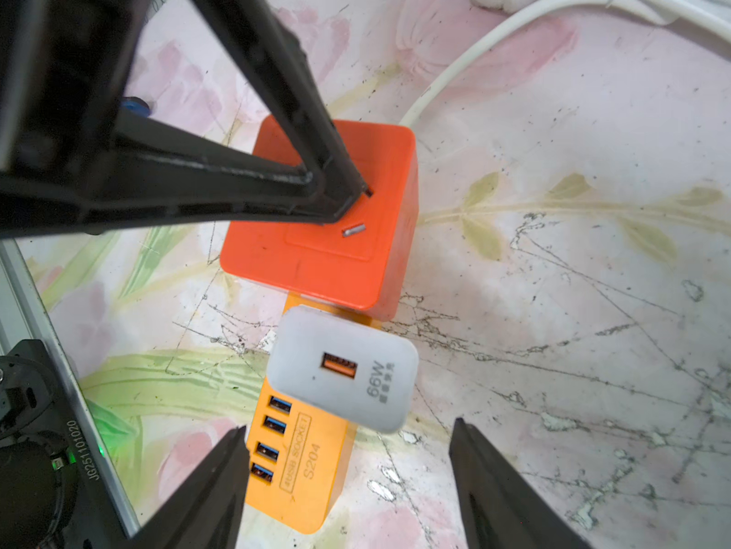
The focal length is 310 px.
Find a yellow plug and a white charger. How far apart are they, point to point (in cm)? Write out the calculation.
Yellow plug: at (301, 441), depth ≈ 15.1 cm
White charger: at (341, 364), depth ≈ 12.0 cm
Gap across the image ≈ 4.8 cm
Depth gap = 15.1 - 12.0 = 3.1 cm
Straight-line distance = √(gap across the image² + depth gap²) = √(4.8² + 3.1²) = 5.7 cm
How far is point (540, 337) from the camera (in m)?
0.162
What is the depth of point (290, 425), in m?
0.154
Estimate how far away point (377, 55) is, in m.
0.221
